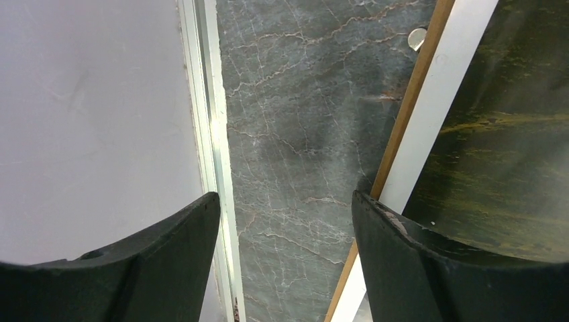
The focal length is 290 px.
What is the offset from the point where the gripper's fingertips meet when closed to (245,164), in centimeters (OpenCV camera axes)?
(-2.5, -1.7, 3.6)

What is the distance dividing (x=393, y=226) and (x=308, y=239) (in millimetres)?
92

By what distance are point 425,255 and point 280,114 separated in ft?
0.344

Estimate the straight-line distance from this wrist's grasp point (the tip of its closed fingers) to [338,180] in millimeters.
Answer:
30

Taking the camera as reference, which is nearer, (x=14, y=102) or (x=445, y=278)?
(x=445, y=278)

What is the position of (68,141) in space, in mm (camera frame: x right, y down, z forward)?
(-141, -13, 183)

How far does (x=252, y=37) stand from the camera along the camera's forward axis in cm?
14.7

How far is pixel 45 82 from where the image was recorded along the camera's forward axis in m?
0.166

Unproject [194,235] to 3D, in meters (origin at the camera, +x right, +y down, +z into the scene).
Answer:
(-0.035, 0.027, 0.107)

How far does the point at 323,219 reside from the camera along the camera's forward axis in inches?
6.66

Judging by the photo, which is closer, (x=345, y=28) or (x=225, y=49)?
(x=345, y=28)

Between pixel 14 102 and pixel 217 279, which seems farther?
pixel 217 279

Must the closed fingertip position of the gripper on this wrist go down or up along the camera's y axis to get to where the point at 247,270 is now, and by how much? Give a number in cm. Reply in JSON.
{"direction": "down", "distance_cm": 6.7}

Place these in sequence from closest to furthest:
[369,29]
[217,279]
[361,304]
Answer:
[369,29], [361,304], [217,279]

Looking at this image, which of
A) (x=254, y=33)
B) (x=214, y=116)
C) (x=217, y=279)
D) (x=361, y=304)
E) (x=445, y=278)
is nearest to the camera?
(x=445, y=278)

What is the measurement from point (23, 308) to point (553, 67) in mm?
144

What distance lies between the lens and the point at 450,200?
0.409 ft

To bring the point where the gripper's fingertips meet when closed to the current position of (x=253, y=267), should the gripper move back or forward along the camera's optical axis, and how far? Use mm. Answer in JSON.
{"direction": "forward", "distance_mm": 74}

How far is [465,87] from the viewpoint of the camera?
106 millimetres

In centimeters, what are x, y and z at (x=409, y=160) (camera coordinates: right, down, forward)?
(5.3, -0.1, 12.7)

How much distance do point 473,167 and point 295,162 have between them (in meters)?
0.085

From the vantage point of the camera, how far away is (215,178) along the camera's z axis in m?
0.242

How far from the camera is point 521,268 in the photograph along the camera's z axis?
4.2 centimetres

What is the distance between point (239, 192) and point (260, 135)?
0.162 ft

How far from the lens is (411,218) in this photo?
0.137 metres

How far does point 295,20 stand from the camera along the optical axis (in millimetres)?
132

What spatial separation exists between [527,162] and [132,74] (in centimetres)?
23.5
